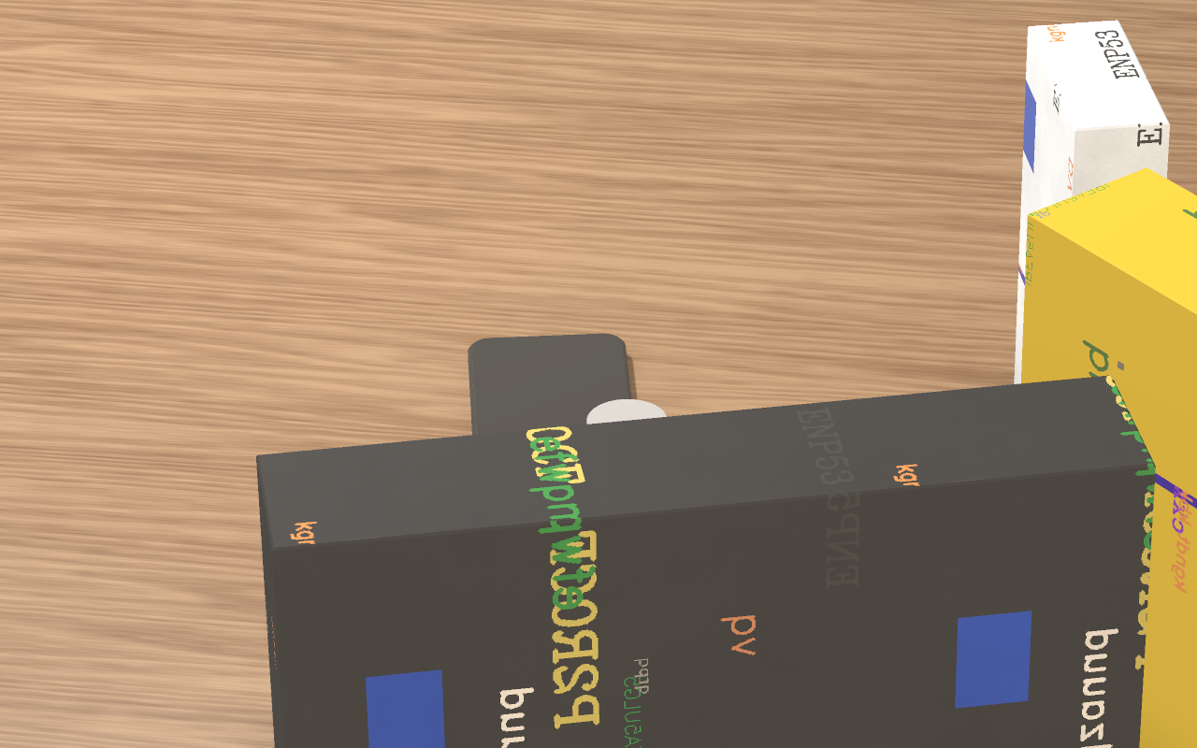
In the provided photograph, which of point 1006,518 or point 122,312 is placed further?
point 122,312

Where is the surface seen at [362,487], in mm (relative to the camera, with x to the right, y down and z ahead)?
(-78, 37, 1484)

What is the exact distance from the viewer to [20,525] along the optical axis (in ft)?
6.085

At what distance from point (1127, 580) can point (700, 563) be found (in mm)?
147

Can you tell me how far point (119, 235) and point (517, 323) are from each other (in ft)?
0.660

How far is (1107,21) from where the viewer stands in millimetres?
1834

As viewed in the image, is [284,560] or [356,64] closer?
[284,560]

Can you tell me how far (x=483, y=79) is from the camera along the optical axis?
2.188m

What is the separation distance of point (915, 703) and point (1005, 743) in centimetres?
3.8

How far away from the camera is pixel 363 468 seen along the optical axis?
1494 mm

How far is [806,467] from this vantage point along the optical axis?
1491 mm

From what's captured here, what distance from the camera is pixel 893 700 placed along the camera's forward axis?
1.523 meters

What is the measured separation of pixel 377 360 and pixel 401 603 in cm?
49.8

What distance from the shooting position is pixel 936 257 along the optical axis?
2.032m

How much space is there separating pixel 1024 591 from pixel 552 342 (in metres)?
0.486

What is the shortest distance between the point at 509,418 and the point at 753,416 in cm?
39.6

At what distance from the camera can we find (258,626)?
178.9 centimetres

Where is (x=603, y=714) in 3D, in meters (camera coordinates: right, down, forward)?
(0.002, 0.114, 1.507)

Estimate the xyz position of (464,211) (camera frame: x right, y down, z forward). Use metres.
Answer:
(-0.062, -0.075, 2.075)

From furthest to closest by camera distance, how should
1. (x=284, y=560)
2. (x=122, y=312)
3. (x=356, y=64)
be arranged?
(x=356, y=64) → (x=122, y=312) → (x=284, y=560)

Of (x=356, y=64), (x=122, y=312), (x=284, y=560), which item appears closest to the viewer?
(x=284, y=560)

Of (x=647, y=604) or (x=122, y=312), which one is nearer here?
(x=647, y=604)

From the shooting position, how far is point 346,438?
1.909 meters
